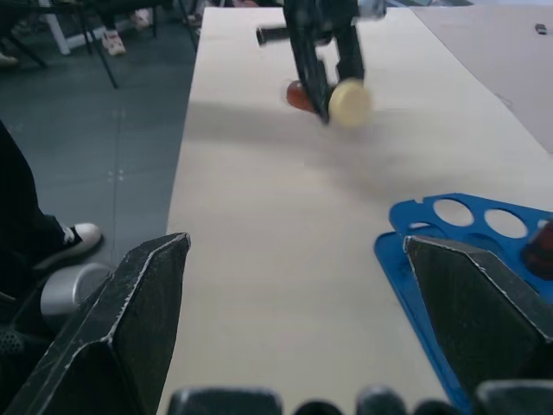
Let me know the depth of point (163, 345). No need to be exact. 8 centimetres
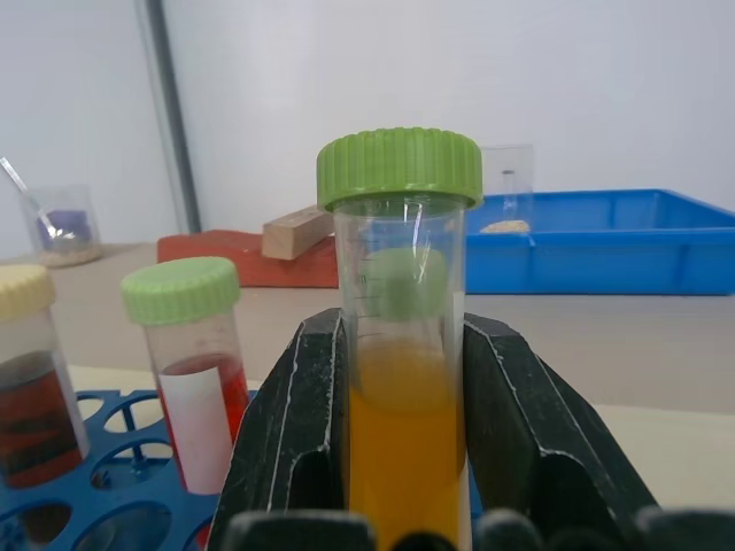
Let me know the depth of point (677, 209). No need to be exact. 46 centimetres
